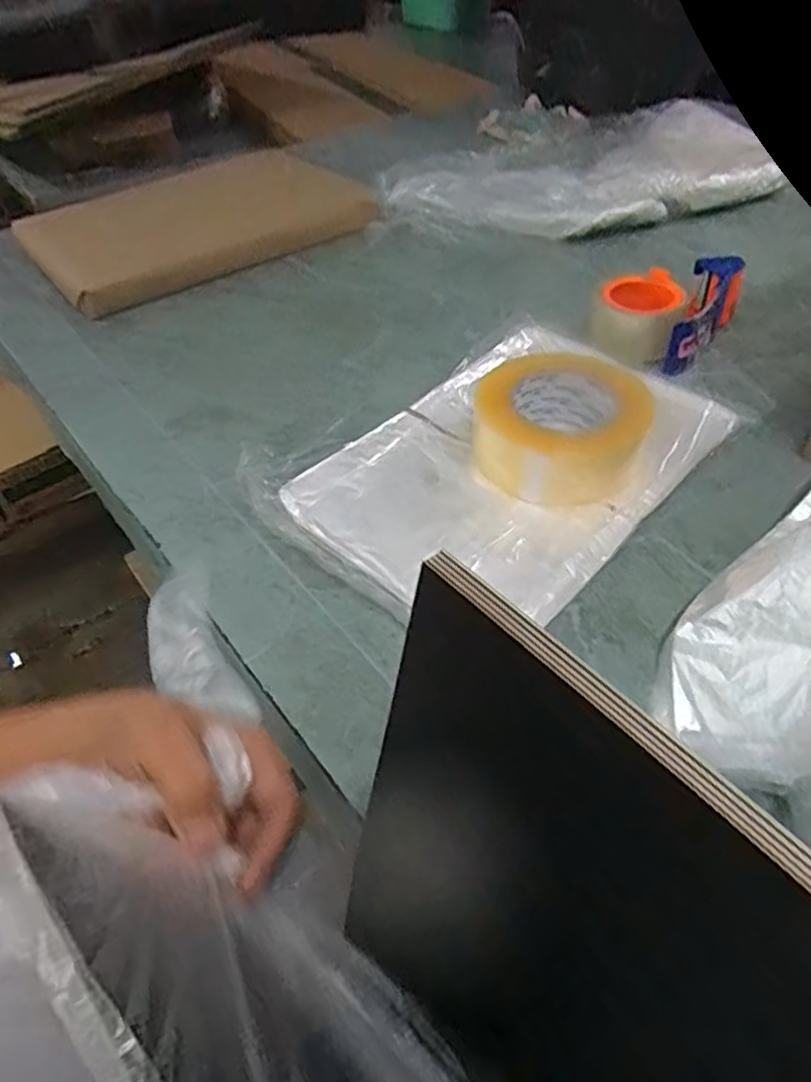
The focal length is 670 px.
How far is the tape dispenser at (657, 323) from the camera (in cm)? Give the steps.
Opposite edges: (590, 314), (734, 313)
Physical size: about 14.2 cm
Apparent size = sqrt((734 - 590)^2 + (314 - 313)^2) = 144 px
Distance from the camera = focal length * physical size / apparent size = 670 * 14.2 / 144 = 66.1 cm
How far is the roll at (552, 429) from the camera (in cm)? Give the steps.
Opposite edges: (472, 420), (653, 420)
Physical size: about 14.1 cm
Apparent size = 653 - 472 = 181 px
Distance from the camera = focal length * physical size / apparent size = 670 * 14.1 / 181 = 52.2 cm
